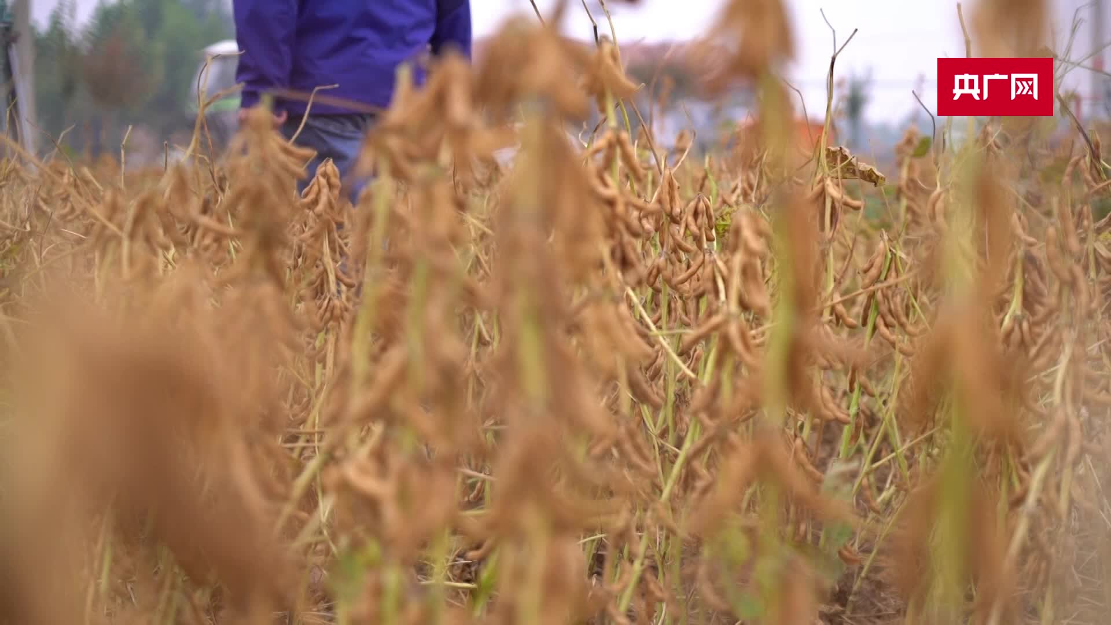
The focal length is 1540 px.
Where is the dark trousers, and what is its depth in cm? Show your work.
Pixel: (333, 146)
Endpoints: (309, 114), (364, 187)
Apparent size = sqrt((364 - 309)^2 + (187 - 114)^2) = 91 px
Physical size ≈ 19.0 cm
Distance from the camera = focal length * physical size / apparent size = 1540 * 19.0 / 91 = 321.5 cm
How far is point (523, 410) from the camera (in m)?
1.462
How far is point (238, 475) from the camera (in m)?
1.519
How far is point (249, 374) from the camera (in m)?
1.572
